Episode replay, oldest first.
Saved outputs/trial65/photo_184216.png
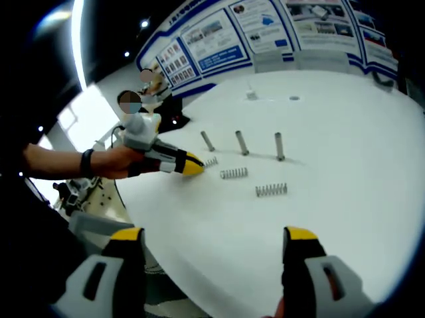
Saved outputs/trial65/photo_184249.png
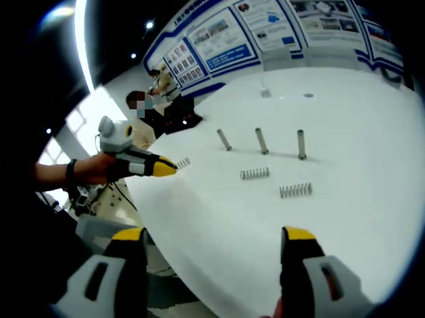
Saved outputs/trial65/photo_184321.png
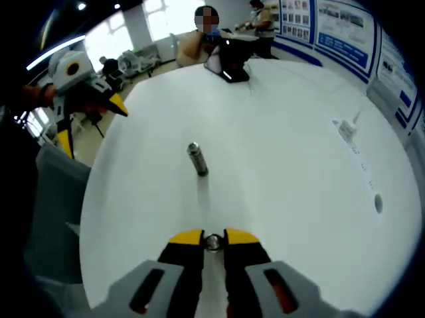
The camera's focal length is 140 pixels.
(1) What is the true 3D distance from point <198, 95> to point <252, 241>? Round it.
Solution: 34 cm.
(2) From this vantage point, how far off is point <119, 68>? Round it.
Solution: 191 cm.
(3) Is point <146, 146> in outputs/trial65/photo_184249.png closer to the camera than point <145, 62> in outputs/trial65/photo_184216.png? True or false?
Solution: True.
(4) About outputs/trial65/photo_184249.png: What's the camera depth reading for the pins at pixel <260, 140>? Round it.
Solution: 25 cm.
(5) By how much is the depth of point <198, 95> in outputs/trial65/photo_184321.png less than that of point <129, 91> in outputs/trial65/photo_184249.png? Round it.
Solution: 301 cm.
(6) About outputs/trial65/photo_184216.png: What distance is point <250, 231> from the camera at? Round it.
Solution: 18 cm.
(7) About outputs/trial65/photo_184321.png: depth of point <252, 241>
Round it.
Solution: 8 cm.
